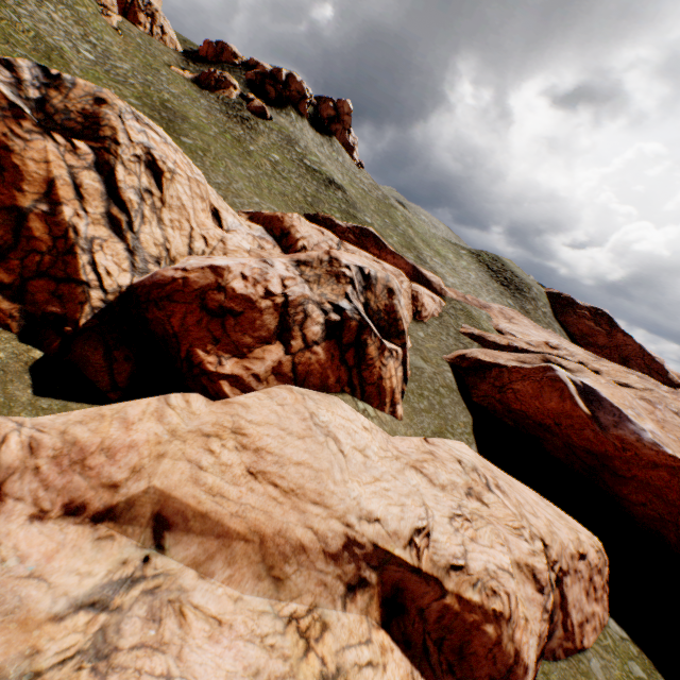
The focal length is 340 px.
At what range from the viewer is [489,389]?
2575 centimetres

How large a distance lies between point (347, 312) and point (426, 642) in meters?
12.4

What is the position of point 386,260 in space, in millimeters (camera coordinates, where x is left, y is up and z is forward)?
(-4957, 8490, 36469)

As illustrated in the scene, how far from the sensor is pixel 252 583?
8.95 m

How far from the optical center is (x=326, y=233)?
2861cm

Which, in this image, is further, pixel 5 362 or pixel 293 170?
pixel 293 170

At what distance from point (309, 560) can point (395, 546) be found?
8.69 ft

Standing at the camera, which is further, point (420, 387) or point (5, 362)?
point (420, 387)

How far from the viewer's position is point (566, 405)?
72.7ft

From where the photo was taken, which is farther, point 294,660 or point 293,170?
point 293,170

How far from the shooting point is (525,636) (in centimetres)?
1045

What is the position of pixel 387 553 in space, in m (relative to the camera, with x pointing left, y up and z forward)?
(-1.40, -6.32, 10.09)

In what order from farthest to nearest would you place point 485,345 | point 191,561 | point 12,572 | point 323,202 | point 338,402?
point 323,202
point 485,345
point 338,402
point 191,561
point 12,572

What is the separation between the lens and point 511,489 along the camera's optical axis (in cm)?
1591

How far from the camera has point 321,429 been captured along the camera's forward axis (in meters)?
12.7

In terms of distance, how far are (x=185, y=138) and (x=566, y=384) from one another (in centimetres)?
3858

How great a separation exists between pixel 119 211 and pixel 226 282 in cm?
599

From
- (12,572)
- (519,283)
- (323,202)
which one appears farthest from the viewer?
(519,283)

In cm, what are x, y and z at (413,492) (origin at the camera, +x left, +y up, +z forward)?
(-271, -561, 1250)

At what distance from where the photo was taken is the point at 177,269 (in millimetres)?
13203

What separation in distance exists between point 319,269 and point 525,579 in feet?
50.5

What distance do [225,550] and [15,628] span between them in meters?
4.10

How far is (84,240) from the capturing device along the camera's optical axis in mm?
13266
